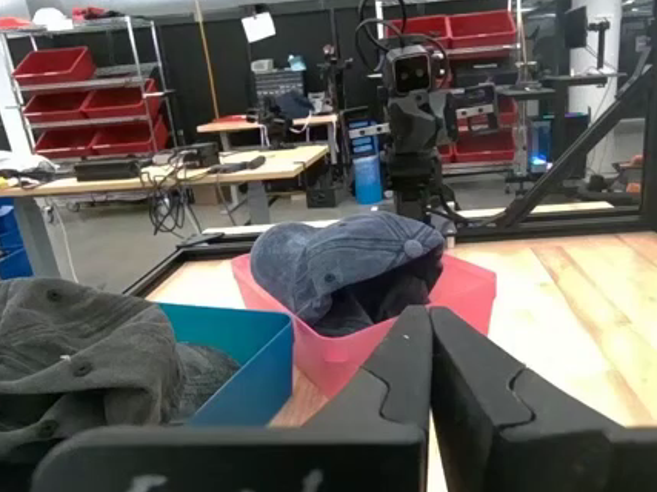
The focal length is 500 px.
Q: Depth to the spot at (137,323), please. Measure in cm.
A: Approximately 31.4 cm.
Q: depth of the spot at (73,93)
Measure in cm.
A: Close to 495.0 cm.
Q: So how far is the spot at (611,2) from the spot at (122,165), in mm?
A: About 4230 mm apart.
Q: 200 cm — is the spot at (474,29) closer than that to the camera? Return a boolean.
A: False
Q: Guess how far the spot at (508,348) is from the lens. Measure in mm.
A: 457 mm, roughly.
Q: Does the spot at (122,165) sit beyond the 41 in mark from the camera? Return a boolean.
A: True
